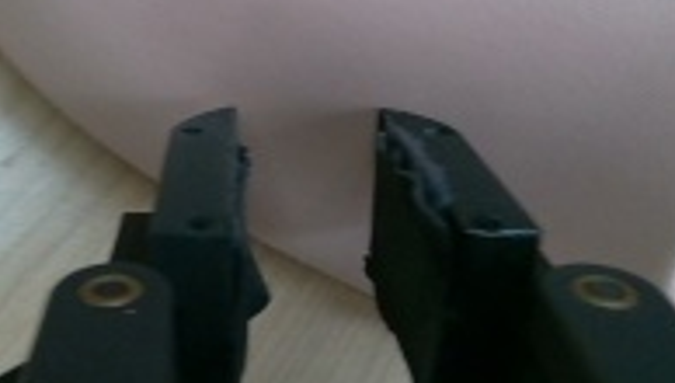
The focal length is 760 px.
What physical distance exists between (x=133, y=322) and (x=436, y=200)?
35 millimetres

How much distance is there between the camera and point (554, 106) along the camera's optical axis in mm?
96

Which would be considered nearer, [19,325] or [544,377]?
[544,377]

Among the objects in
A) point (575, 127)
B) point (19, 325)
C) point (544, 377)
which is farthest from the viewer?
point (19, 325)

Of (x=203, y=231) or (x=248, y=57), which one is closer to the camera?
(x=203, y=231)

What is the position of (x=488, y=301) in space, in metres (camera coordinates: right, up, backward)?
(0.015, -0.011, -0.080)

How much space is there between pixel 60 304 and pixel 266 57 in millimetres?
45

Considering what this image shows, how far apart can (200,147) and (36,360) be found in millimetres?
38

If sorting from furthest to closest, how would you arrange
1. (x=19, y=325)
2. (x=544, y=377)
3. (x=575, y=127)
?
(x=19, y=325)
(x=575, y=127)
(x=544, y=377)

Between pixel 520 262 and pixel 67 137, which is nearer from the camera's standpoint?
pixel 520 262

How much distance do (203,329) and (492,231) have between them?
0.100ft

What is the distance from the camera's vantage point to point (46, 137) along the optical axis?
0.421 ft

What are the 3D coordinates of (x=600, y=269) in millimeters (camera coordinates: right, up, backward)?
(26, -8, -79)

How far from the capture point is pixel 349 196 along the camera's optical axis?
11.3 cm

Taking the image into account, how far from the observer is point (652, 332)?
2.78 inches

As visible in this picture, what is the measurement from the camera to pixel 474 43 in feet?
0.31

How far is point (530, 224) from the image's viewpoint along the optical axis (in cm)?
7.9

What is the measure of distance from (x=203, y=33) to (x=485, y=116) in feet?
0.13

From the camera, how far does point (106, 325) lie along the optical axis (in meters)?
0.07

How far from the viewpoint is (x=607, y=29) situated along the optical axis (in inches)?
3.56

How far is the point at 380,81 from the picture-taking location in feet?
0.32

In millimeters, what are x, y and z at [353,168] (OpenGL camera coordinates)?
(2, 3, -108)
